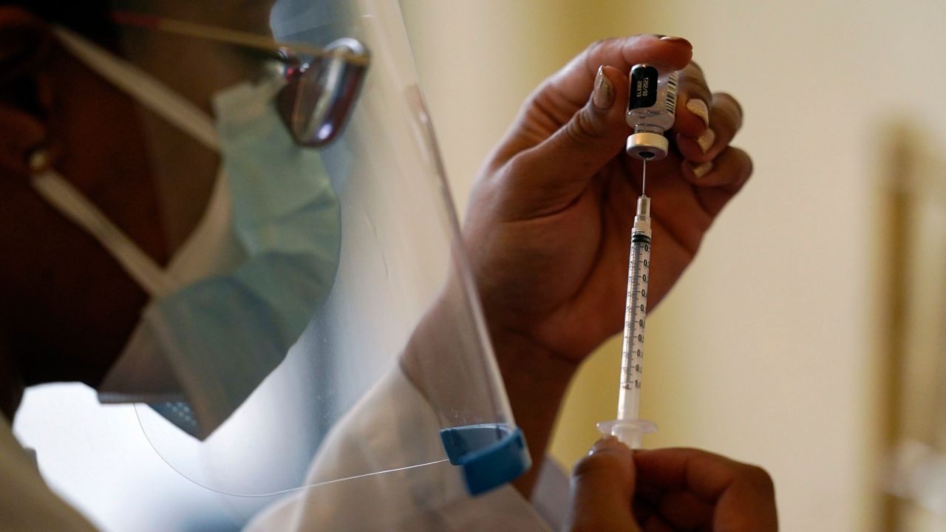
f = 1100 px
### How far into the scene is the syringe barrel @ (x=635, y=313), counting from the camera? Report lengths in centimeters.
about 40.5 cm

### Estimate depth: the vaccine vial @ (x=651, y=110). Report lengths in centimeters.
about 37.8 cm

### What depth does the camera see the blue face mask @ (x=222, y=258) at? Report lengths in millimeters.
about 331 mm

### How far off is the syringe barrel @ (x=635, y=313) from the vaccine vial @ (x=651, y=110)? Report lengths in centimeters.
about 7.6 cm

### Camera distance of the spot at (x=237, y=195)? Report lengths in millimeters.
about 331 mm

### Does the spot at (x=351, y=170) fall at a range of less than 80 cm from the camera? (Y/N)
Y

